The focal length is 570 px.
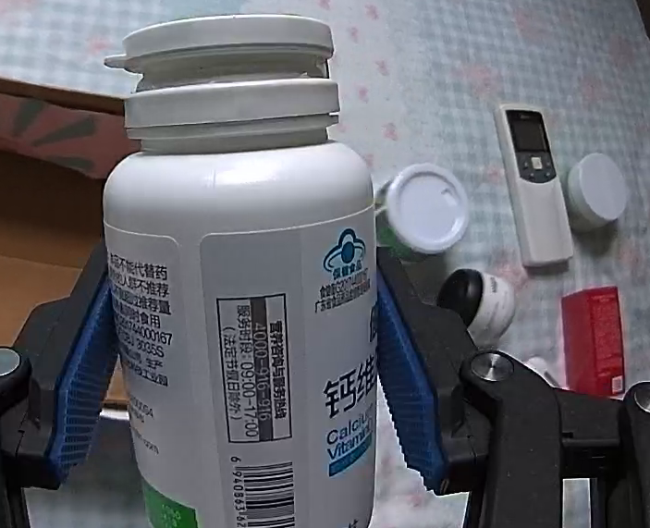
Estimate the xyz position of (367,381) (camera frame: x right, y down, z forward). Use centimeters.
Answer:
(0.8, 2.0, 9.6)

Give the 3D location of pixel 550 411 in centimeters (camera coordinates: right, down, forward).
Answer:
(3.2, 2.2, 7.5)

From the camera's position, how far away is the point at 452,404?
0.079m

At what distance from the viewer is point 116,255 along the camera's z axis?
3.36 inches

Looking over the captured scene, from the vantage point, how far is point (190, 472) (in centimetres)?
8.7

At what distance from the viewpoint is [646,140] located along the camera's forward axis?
598 millimetres

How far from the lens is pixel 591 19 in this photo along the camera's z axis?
614 mm

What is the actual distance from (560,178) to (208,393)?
524 millimetres

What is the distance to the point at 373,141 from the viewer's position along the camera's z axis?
462 mm

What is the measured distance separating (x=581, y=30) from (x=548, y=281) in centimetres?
32.3

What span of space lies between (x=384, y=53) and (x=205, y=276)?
45.7cm

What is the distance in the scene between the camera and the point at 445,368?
3.34 inches

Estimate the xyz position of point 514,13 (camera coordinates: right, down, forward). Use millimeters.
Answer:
(219, -263, 562)

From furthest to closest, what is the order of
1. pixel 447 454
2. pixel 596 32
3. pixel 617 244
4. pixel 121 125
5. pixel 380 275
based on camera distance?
pixel 596 32 → pixel 617 244 → pixel 121 125 → pixel 380 275 → pixel 447 454

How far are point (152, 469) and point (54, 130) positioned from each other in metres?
0.286

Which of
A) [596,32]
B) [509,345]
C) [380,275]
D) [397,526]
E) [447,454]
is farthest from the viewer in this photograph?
[596,32]

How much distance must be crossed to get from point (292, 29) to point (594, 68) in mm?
634

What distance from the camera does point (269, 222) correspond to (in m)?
0.076

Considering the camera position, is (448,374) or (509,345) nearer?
(448,374)

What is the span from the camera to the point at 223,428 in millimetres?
83

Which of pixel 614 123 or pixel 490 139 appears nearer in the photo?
pixel 490 139

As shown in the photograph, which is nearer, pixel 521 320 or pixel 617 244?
pixel 521 320
